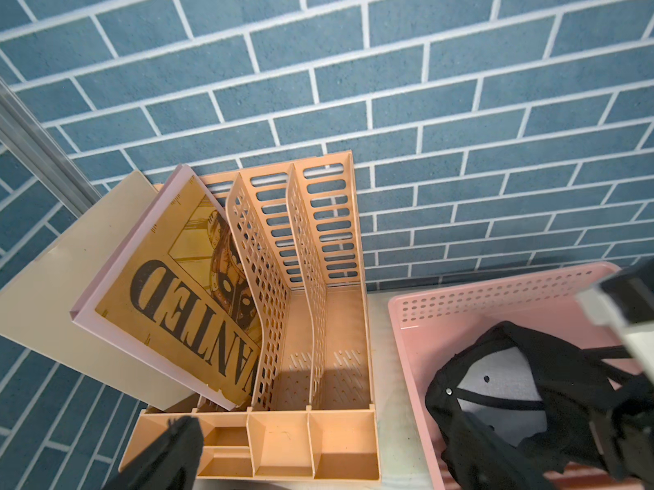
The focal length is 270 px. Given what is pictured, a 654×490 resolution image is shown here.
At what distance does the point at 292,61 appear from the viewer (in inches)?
11.78

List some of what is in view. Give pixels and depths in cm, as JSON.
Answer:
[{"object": "orange file rack", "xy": [324, 254], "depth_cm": 51.3}]

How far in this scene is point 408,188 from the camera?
41.9 centimetres

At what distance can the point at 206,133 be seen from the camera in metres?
0.365

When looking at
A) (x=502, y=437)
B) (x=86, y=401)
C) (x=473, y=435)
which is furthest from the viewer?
(x=86, y=401)

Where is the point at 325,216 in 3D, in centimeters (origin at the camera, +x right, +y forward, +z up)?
(-0.3, 45.9, 4.1)

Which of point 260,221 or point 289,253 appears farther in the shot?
point 289,253

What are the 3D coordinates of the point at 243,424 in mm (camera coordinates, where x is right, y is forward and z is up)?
(-119, 375, -239)

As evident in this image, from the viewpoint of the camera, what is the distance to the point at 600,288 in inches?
7.06

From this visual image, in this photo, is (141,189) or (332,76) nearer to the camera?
(332,76)

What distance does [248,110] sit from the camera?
0.341 metres

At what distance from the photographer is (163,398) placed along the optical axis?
0.375m

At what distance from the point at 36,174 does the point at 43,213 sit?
49 mm

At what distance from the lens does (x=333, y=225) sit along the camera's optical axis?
470 mm

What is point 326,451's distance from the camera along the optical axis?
37.4cm

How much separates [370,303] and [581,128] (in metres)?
0.390

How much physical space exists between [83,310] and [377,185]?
0.362 metres

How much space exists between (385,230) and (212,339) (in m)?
0.311
